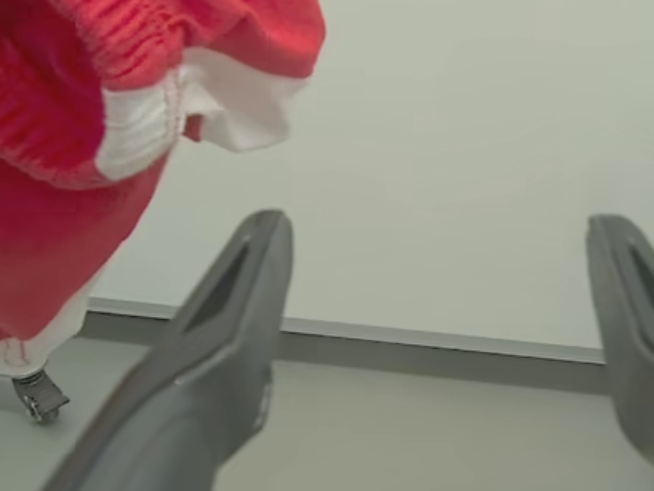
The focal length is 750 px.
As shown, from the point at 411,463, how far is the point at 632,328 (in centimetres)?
74.3

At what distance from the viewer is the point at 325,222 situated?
2.722 feet

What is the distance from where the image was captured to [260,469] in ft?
2.641

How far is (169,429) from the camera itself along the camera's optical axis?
79 mm

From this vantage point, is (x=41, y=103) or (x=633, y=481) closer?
(x=41, y=103)

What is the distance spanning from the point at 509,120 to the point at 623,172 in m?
0.126

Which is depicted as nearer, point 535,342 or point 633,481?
point 633,481

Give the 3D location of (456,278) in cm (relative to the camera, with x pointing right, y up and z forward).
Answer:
(14.5, -3.8, 82.0)

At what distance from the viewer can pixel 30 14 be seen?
158 mm

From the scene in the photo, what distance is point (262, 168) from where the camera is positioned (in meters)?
0.812

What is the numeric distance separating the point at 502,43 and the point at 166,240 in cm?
45.2

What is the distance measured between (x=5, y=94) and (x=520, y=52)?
60.3 cm

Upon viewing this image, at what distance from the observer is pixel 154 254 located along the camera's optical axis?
0.909 meters

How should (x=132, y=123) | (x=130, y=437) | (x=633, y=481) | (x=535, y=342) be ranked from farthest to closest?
1. (x=535, y=342)
2. (x=633, y=481)
3. (x=132, y=123)
4. (x=130, y=437)

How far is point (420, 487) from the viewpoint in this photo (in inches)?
30.12

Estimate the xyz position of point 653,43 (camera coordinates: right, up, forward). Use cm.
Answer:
(30.4, 18.7, 64.9)

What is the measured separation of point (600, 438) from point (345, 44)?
0.501 m

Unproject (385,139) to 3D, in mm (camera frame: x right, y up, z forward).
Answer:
(62, 109, 763)

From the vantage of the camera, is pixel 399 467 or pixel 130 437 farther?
pixel 399 467

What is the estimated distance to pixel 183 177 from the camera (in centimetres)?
84.4

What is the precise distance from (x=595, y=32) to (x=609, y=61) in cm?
3.1

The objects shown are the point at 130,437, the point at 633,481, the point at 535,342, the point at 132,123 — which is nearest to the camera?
the point at 130,437

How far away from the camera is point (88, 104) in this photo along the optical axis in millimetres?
160
